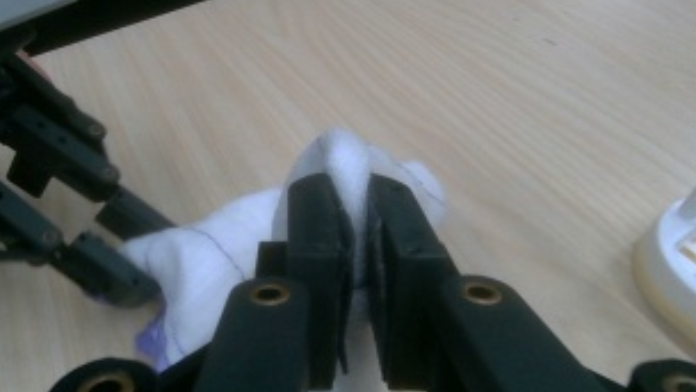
Query: Depth-wise, the spot at pixel (357,292) or the spot at pixel (583,188): which comes first?
Result: The spot at pixel (357,292), it seems.
Query: Roughly how far is the spot at pixel (525,247) from the spot at pixel (26,313) in the actual scene?
Result: Just about 23.7 cm.
Query: Give me the direct distance from the spot at pixel (583,188) to the spot at pixel (585,343).
Result: My estimate is 8.8 cm.
Query: closer one? the spot at pixel (92,42) / the spot at pixel (26,313)
Result: Closer: the spot at pixel (26,313)
Query: What's the straight distance from the spot at pixel (92,42) over to the spot at pixel (357,292)?
Result: The distance is about 32.8 cm.
Query: What's the z-distance of the spot at pixel (525,247) from the camera?
Result: That's 25.0 cm.
